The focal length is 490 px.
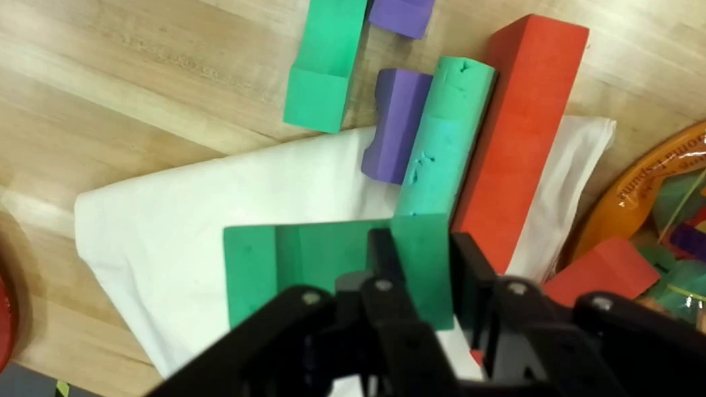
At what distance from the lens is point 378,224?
0.175 meters

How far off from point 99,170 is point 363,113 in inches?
8.94

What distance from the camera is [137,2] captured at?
1.209 feet

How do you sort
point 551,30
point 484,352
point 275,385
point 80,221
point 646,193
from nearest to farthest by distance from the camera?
1. point 275,385
2. point 484,352
3. point 551,30
4. point 646,193
5. point 80,221

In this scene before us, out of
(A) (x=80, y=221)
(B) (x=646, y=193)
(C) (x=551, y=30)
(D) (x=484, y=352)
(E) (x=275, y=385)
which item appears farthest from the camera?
(A) (x=80, y=221)

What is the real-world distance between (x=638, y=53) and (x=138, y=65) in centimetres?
36.7

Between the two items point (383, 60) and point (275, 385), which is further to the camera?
point (383, 60)

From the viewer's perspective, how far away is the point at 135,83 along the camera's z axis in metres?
0.383

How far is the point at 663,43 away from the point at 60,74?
44.8 centimetres

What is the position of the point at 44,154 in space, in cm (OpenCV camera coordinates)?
(-25.9, -3.7, 40.8)

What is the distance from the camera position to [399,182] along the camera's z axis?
1.100ft

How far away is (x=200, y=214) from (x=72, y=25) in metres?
0.173

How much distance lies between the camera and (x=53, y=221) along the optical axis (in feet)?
1.410

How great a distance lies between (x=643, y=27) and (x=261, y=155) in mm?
284

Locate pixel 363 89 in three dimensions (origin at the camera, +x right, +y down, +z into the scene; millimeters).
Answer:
(8, -81, 372)

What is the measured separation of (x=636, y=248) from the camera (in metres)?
0.352

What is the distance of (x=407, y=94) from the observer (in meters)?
0.326

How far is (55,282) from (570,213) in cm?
44.9

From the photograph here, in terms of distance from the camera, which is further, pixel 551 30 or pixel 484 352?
pixel 551 30

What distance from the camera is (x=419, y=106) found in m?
0.327

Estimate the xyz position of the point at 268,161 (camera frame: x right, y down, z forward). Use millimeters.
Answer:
(-64, -28, 373)

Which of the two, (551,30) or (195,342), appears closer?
(551,30)

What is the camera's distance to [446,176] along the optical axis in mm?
298
